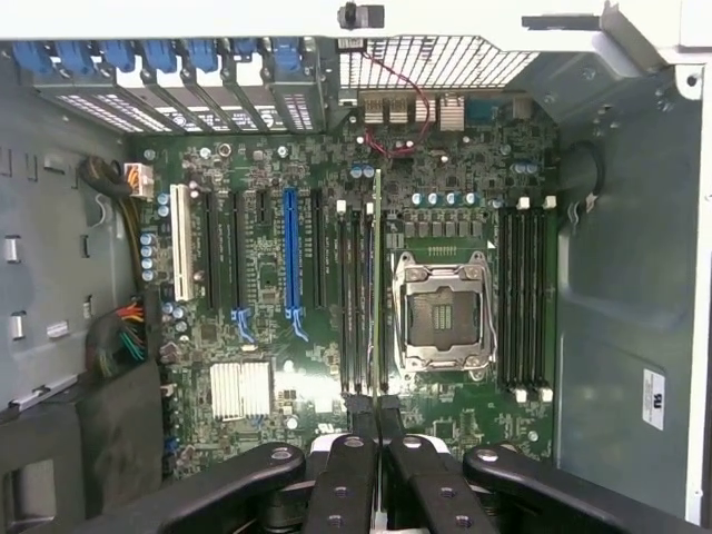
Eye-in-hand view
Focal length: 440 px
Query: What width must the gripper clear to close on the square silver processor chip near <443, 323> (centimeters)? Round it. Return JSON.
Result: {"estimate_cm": 8}
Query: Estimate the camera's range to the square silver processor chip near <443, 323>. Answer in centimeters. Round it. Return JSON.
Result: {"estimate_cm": 34}
